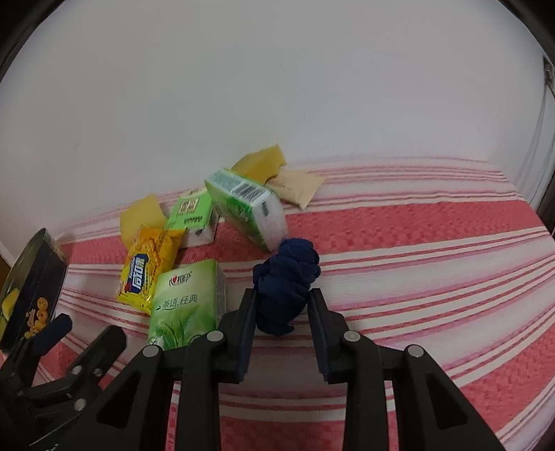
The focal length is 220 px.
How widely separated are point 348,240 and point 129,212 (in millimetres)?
249

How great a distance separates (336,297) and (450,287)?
102 millimetres

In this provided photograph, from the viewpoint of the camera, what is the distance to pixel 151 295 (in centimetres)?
15.2

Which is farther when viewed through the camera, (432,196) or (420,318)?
(432,196)

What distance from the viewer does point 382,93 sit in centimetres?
20.9

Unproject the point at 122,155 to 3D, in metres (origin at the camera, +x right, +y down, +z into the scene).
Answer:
(-0.229, -0.106, 0.252)

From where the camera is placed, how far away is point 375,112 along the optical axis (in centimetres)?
22.9

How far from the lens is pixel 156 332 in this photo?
11.6cm

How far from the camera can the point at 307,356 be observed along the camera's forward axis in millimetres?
124

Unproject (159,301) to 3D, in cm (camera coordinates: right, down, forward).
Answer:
(-8.6, 5.4, 13.5)

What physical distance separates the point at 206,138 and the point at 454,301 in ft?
1.029

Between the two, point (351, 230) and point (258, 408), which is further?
point (351, 230)

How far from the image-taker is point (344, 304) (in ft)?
0.483

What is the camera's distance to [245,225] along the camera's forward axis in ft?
0.592

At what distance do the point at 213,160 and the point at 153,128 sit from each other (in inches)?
3.77

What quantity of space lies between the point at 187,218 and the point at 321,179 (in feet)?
0.514

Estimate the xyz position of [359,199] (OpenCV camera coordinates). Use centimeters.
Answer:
(8.9, -2.9, 22.6)

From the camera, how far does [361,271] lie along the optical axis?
0.540ft

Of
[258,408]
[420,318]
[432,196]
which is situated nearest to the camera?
[258,408]

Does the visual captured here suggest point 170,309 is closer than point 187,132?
Yes

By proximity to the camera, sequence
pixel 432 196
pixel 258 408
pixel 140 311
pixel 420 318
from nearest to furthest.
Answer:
pixel 258 408 < pixel 420 318 < pixel 140 311 < pixel 432 196

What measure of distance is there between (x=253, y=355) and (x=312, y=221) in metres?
0.135

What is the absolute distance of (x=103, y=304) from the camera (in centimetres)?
17.2
